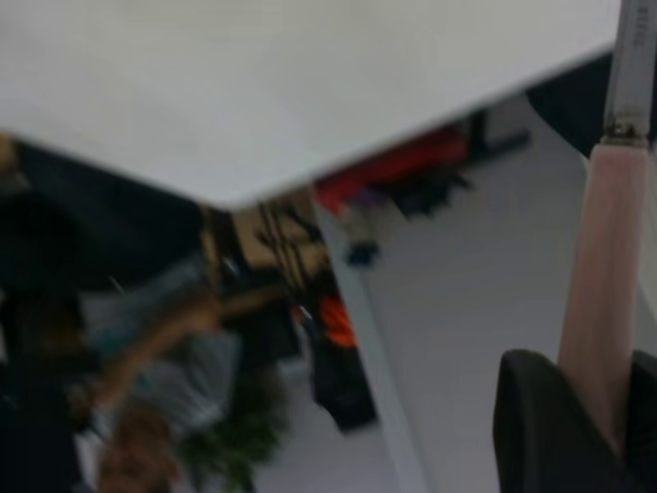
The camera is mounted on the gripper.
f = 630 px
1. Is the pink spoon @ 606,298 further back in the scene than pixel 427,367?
No.
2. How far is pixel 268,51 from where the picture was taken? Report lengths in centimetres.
Roughly 46.9 centimetres.
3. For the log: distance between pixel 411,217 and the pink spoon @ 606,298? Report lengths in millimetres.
Roughly 1504 millimetres.
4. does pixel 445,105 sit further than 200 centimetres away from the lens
No.
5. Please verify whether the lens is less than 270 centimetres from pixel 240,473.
No.
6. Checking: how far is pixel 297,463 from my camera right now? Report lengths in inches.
Roughly 161.3 inches.
